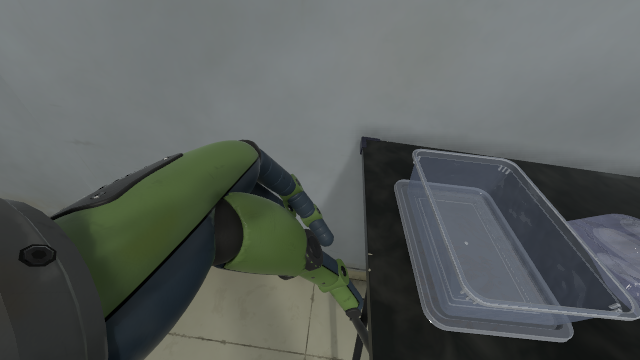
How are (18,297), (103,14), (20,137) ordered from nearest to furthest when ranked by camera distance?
(18,297) → (103,14) → (20,137)

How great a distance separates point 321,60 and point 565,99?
502mm

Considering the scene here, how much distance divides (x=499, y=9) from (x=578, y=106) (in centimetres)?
28.2

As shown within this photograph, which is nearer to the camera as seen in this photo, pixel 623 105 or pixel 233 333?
pixel 623 105

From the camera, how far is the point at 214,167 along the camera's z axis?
0.09 meters

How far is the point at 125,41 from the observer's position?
1.639ft

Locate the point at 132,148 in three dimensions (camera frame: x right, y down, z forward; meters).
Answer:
(-0.551, -0.093, 0.701)

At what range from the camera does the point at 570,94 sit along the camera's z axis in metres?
0.48

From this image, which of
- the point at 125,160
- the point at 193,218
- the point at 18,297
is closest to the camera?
the point at 18,297

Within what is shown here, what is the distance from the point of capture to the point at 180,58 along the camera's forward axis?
51.1 centimetres

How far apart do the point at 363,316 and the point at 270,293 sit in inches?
20.49

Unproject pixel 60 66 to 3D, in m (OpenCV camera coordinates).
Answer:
(-0.601, -0.263, 0.552)

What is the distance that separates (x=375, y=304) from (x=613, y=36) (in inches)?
23.68

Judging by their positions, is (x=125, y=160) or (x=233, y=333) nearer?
(x=125, y=160)

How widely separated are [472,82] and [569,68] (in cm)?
16.4

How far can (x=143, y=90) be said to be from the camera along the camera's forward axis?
571 millimetres

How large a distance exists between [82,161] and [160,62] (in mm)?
515

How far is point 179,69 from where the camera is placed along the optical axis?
1.730ft

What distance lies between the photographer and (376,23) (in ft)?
1.42

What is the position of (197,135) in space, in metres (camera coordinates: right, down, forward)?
(-0.331, -0.120, 0.644)

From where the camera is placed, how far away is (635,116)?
49.3 cm

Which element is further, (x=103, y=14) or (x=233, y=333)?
(x=233, y=333)

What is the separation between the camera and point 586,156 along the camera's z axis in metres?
0.56
